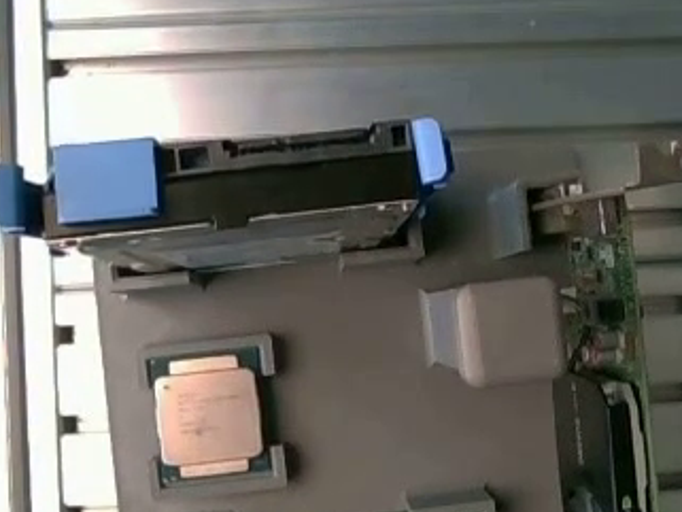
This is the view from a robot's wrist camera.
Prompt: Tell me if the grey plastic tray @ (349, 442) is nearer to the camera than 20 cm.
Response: no

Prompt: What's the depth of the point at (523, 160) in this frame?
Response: The point at (523, 160) sits 38 cm from the camera.

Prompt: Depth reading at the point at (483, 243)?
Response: Along the camera's viewing axis, the point at (483, 243) is 37 cm out.

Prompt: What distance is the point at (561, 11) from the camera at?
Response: The distance between the lens and the point at (561, 11) is 39 cm.

